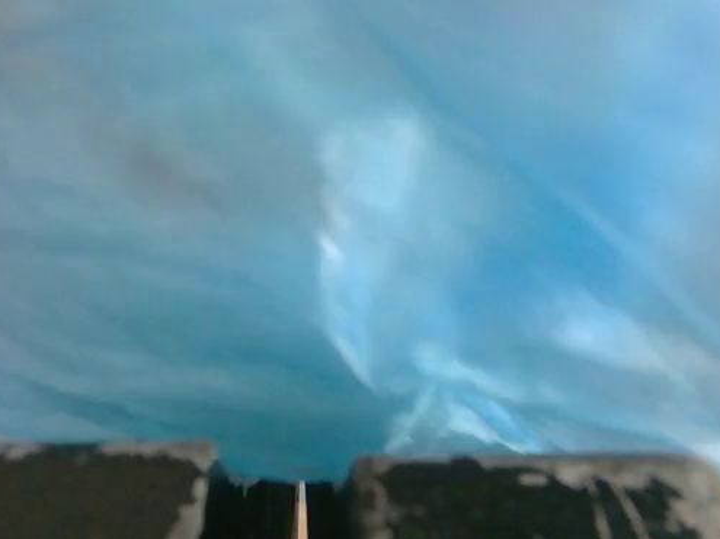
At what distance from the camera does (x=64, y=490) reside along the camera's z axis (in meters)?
0.031

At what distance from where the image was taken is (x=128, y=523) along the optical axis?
3.0 cm

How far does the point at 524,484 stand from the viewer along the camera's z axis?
0.108 feet

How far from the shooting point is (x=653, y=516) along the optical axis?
3.2 centimetres

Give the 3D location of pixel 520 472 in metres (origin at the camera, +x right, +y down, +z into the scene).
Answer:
(0.008, 0.010, 0.034)

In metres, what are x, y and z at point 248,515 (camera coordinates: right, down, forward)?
(-0.008, 0.017, 0.044)

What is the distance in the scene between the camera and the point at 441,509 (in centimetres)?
3.2

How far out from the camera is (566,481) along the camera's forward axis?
0.033 m

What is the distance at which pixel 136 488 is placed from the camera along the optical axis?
0.031 meters

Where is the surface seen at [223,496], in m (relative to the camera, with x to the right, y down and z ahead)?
(-0.009, 0.014, 0.039)

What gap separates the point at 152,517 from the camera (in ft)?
0.100

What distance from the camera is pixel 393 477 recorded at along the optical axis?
0.108 ft
